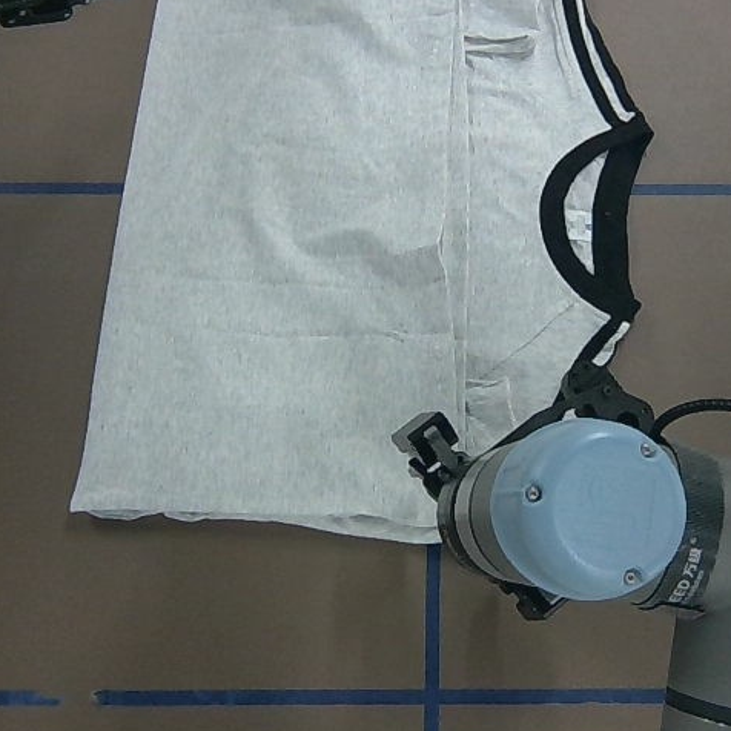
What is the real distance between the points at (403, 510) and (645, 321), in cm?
24.5
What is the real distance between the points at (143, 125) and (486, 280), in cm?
32.4
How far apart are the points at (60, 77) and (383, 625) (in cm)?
54.3
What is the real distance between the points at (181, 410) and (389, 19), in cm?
38.4
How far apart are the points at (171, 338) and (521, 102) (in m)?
0.36
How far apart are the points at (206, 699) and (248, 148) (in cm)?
43.6
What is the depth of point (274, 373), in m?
0.83
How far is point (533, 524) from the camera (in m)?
0.45
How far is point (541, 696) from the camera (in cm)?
76.0
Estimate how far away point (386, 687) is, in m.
0.76
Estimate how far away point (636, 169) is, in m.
0.90
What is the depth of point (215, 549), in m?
0.79
